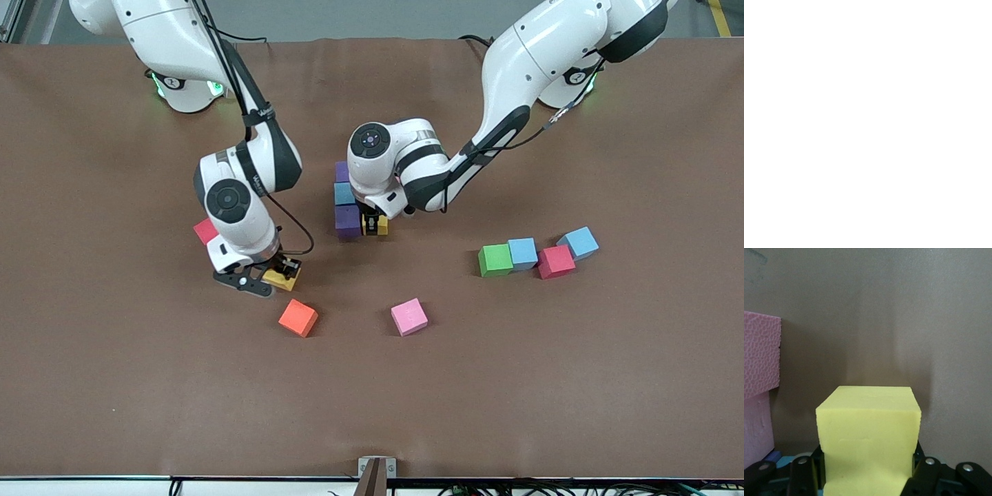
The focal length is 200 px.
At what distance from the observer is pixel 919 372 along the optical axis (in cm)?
16.8

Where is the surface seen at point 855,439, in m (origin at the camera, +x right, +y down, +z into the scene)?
(-0.008, 0.041, 0.122)

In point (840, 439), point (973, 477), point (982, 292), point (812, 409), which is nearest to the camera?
point (973, 477)

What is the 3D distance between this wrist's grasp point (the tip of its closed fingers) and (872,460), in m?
0.04

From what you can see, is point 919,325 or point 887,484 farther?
point 919,325

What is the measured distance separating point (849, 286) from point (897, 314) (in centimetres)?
4.5

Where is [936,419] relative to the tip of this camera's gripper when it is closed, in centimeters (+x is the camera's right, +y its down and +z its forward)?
(5.8, -2.2, 0.9)

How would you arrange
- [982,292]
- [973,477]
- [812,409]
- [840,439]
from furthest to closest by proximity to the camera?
[812,409] → [982,292] → [840,439] → [973,477]

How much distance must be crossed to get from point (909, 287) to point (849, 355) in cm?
7.4

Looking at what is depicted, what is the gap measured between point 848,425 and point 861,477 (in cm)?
3.7

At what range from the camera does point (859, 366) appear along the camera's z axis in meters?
0.17

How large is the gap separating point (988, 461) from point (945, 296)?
0.498ft

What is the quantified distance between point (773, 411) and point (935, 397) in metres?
0.15

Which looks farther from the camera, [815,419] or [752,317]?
[815,419]

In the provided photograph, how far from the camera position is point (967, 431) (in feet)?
0.56

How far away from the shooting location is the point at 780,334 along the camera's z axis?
17.8 centimetres

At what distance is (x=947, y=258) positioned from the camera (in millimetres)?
151

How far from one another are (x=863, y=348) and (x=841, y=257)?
0.241 feet

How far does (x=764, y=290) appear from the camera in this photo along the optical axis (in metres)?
0.17

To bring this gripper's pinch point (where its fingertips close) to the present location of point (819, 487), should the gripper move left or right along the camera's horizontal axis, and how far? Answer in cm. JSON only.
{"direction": "left", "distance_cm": 3.2}

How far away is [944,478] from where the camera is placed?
0.335 ft

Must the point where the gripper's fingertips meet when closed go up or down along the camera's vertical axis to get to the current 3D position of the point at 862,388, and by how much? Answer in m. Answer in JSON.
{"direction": "up", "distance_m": 0.050}

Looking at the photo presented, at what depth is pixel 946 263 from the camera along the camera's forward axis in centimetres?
15.2

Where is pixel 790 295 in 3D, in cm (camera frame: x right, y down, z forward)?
(-6.4, -6.4, 17.1)

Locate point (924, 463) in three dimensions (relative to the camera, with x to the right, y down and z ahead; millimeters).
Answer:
(32, 52, 110)

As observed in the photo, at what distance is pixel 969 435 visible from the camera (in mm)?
172
